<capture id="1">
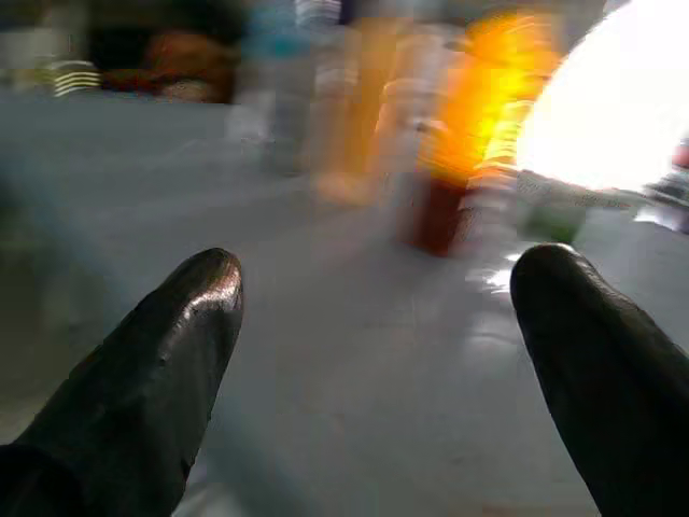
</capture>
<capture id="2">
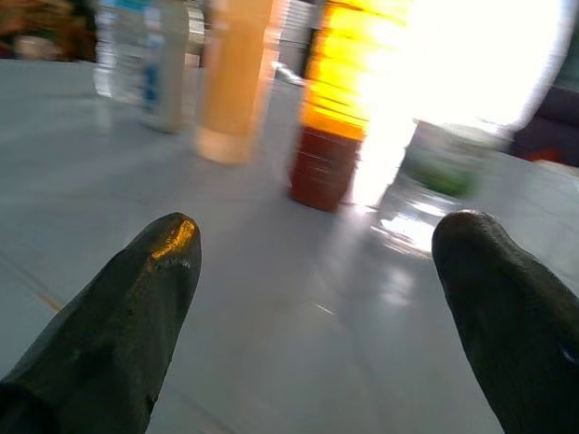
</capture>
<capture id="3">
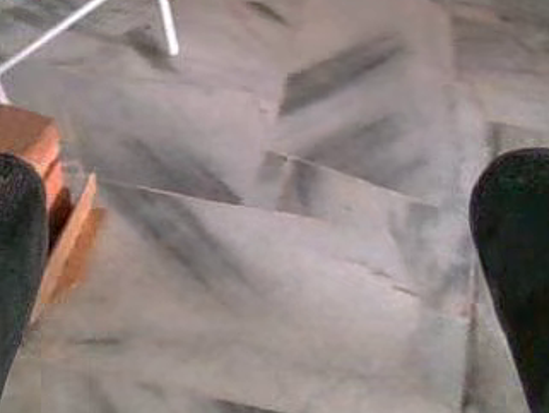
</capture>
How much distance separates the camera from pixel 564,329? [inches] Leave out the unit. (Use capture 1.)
3.2

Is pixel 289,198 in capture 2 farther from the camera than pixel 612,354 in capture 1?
Yes.

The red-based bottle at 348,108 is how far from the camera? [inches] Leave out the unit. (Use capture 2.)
10.3

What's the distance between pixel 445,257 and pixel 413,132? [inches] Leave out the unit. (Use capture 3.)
10.4

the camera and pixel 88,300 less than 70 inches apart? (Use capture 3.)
Yes.

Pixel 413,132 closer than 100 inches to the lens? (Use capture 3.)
Yes.

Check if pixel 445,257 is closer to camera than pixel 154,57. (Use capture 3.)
Yes.

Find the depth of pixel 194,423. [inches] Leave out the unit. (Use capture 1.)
2.9

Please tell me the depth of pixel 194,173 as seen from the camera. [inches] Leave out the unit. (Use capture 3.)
43.1

